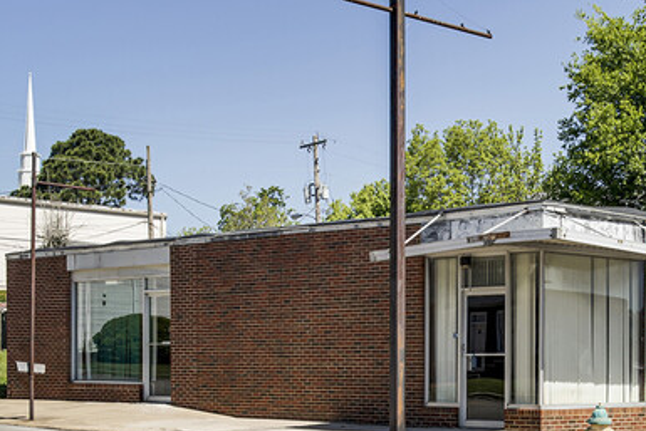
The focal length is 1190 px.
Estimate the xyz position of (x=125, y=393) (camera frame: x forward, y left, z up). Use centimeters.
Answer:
(2672, 434, -394)

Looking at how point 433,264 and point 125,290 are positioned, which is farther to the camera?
point 125,290

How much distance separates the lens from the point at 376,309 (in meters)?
21.3

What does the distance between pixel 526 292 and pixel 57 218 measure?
154 ft

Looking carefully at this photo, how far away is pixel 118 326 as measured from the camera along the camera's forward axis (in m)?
27.2

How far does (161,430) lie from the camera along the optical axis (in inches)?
823

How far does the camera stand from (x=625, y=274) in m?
20.5

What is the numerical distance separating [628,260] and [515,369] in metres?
2.94

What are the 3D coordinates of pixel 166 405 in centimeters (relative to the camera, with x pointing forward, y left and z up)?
(2557, 329, -403)

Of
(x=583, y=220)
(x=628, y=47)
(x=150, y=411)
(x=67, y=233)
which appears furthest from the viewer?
(x=67, y=233)

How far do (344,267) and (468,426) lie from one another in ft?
12.5

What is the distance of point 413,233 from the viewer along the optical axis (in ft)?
68.1

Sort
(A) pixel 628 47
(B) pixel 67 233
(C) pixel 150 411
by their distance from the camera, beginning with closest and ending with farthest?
(C) pixel 150 411 → (A) pixel 628 47 → (B) pixel 67 233

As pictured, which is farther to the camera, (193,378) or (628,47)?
(628,47)

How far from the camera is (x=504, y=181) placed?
6249cm

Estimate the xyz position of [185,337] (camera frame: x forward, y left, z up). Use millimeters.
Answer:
(24782, 2797, -2525)

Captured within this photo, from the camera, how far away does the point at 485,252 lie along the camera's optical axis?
65.8ft

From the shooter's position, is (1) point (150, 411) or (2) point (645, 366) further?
(1) point (150, 411)

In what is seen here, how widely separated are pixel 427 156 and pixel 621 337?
4212 cm

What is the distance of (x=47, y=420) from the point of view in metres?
23.3

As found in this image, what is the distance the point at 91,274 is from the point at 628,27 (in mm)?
21865

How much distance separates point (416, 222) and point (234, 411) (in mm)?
5837

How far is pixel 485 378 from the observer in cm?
2019
